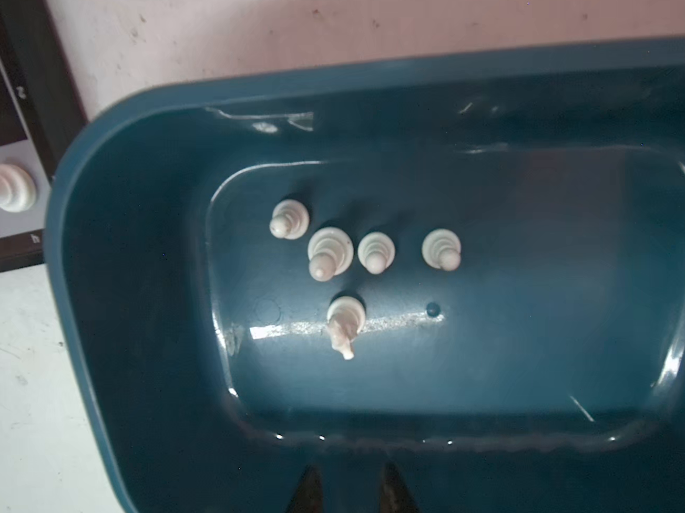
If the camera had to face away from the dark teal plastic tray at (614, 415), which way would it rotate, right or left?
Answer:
left
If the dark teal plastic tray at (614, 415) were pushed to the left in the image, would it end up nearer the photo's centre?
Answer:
yes
